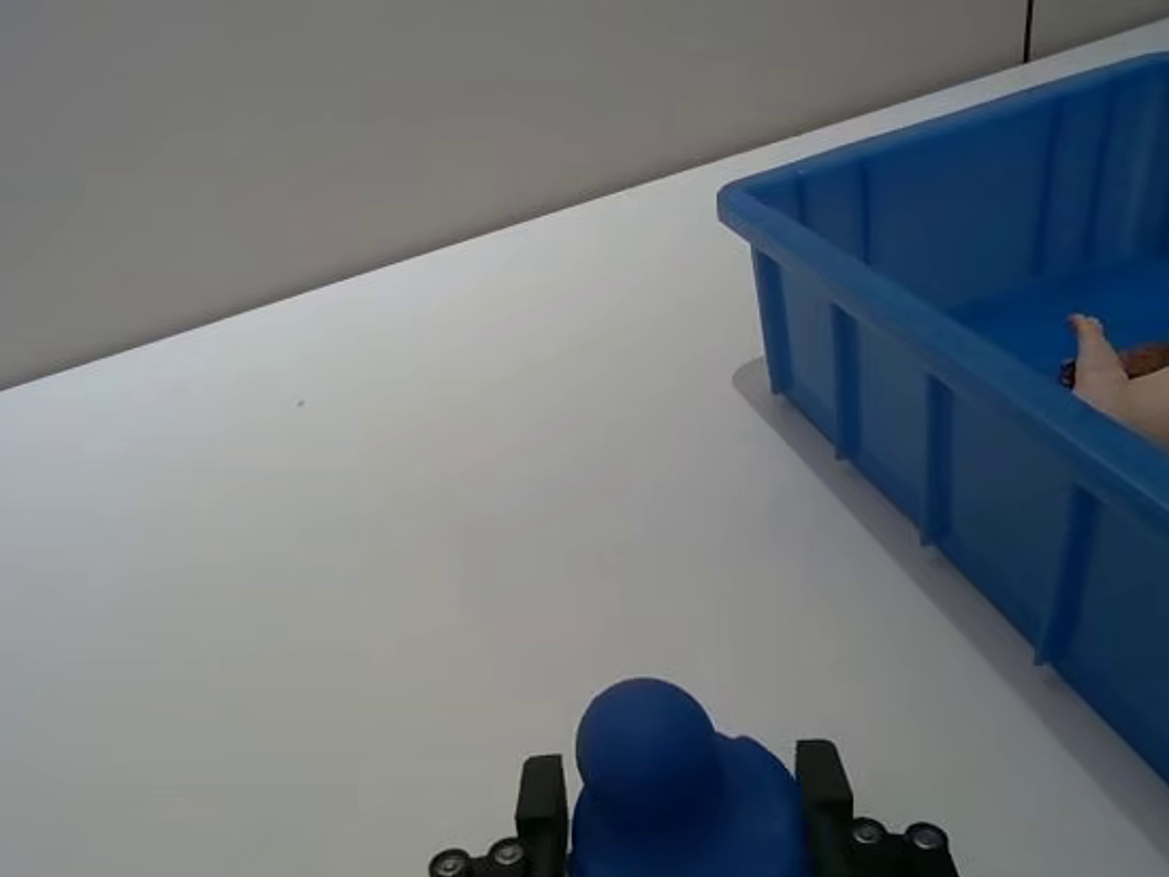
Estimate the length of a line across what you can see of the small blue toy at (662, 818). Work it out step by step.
Actual span ~ 4.2 cm
Opposite edges: (575, 821), (801, 814)
Span in pixels = sqrt((801 - 575)**2 + (821 - 814)**2) = 226 px
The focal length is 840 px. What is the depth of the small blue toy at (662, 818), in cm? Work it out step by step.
Depth = focal length * actual span / span in pixels = 840 * 4.2 / 226 = 15.6 cm
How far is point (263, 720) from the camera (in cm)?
21.0
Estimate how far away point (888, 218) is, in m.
0.278
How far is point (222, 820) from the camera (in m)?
0.188
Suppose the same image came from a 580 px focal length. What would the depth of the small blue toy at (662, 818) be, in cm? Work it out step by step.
Depth = focal length * actual span / span in pixels = 580 * 4.2 / 226 = 10.8 cm
